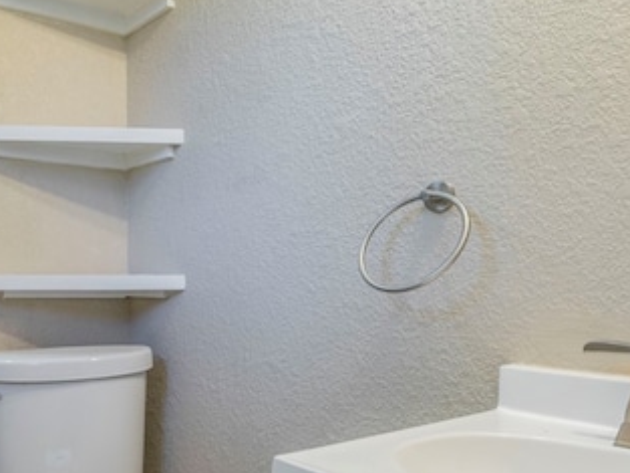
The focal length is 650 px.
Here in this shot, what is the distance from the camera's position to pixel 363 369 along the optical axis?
109cm

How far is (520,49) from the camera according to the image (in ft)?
3.18

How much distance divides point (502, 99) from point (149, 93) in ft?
3.06

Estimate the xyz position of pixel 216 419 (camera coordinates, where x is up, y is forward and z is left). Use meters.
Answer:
(-0.39, 1.34, 0.21)

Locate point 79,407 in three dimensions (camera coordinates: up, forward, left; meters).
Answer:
(-0.36, 1.29, 0.50)

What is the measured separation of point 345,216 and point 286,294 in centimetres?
19

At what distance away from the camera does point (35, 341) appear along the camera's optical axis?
1476mm

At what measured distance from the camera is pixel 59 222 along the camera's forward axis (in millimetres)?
1548

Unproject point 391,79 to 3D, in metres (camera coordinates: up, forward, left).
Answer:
(0.24, 1.10, -0.11)

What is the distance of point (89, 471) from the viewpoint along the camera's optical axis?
1.30 m

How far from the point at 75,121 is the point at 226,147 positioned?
48 cm

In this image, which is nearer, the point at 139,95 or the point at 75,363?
the point at 75,363

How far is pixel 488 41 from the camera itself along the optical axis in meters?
1.00

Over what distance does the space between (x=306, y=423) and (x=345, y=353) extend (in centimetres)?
16

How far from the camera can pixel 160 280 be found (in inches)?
57.0

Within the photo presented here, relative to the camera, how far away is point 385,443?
71 cm

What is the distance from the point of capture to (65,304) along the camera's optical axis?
1.54 meters

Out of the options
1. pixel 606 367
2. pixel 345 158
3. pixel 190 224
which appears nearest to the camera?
pixel 606 367

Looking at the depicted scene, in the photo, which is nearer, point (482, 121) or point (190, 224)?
point (482, 121)

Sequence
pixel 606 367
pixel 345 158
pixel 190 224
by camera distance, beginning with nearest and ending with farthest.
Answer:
pixel 606 367
pixel 345 158
pixel 190 224

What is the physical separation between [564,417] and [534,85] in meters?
0.43

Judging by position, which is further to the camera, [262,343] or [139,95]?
[139,95]

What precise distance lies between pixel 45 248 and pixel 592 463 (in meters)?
1.25
